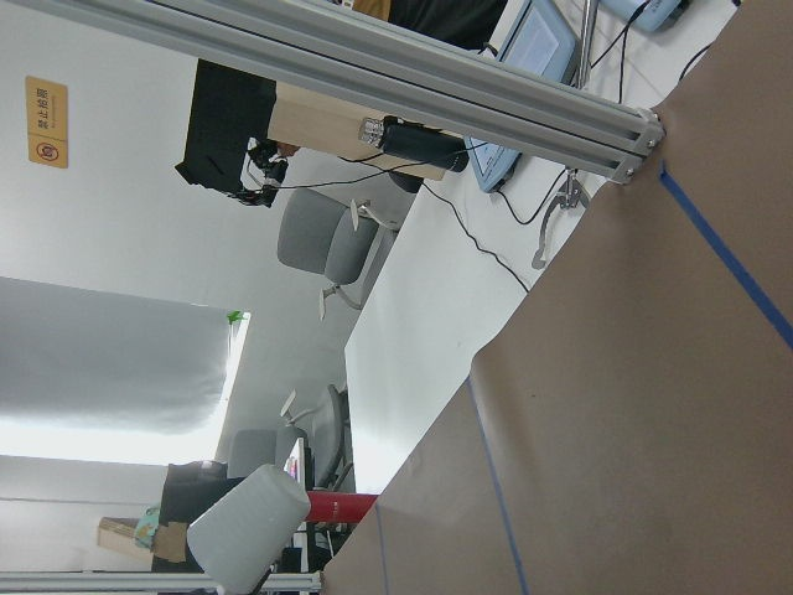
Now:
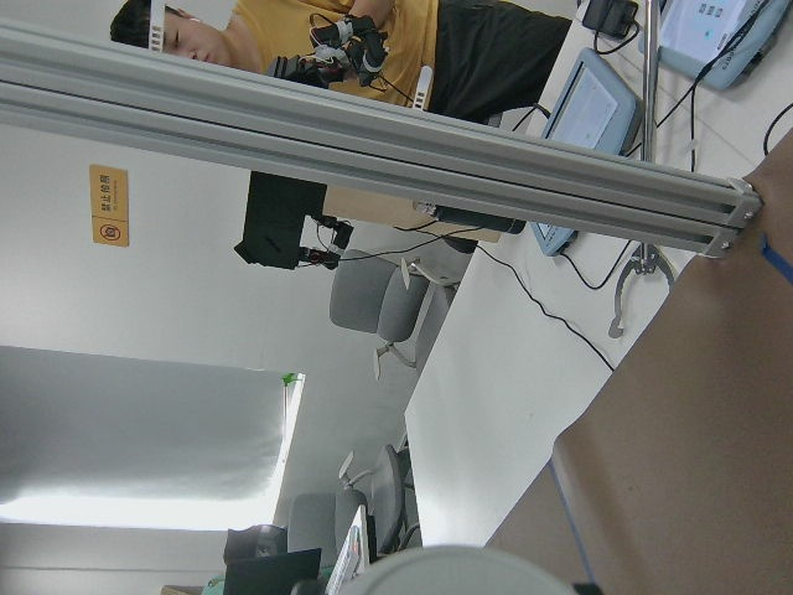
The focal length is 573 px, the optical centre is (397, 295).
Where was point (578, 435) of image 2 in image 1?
[492, 352]
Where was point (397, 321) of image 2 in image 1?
[344, 263]
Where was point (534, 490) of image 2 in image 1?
[452, 405]
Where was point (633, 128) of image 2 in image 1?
[571, 68]
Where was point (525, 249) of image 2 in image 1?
[466, 188]
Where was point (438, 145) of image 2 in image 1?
[364, 45]
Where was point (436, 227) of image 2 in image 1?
[382, 160]
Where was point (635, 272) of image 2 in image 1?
[559, 207]
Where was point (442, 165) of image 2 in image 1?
[368, 66]
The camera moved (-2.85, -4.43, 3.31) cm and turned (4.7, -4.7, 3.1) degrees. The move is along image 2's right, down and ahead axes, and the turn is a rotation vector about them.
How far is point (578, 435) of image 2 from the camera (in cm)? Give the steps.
Match in image 1: (492, 352)
Lens distortion: small
Without the rotation = (492, 352) rotated by (-4.7, 4.7, -3.1) degrees = (547, 395)
Shift in y = 395 - 435 = -40 px
Pixels from centre = 395 - 295 = 100 px
Depth = (focal length × move down - pixels from centre × move ahead) / shift = (573 × (-4.43) - 100 × 3.31) / (-40) = (-2538.39 - 331) / (-40) = -2869.39 / (-40) = 71.7 cm
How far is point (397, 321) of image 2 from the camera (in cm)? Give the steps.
Match in image 1: (344, 263)
Lens distortion: small
Without the rotation = (344, 263) rotated by (-4.7, 4.7, -3.1) degrees = (391, 312)
Shift in y = 312 - 321 = -9 px, too small to triangulate
Estimated depth ≈ 273.1 cm
